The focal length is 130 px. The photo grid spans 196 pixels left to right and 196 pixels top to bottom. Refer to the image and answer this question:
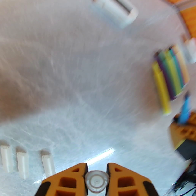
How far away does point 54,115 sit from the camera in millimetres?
163

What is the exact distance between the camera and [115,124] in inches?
8.05

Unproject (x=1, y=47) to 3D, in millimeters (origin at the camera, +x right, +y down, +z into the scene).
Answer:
(-136, -74, 129)

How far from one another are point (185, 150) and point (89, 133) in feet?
0.48

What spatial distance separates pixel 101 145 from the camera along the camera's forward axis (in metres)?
0.19

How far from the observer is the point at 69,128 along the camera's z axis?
0.561ft

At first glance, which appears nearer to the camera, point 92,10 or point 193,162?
point 193,162

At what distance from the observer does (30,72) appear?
15.0 cm

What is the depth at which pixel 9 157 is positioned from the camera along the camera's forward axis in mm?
128

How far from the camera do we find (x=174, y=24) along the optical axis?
1.151 ft

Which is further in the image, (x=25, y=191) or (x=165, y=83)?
(x=165, y=83)

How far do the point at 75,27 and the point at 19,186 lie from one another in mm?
265

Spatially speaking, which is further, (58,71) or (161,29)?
(161,29)

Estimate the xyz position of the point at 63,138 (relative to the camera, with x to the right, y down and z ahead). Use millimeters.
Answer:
(-47, 55, 166)

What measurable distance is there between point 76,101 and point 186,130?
164mm

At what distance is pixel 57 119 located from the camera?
0.16 meters

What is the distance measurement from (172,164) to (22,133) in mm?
394

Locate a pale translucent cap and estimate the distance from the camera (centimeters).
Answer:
(96, 182), 6.5 centimeters
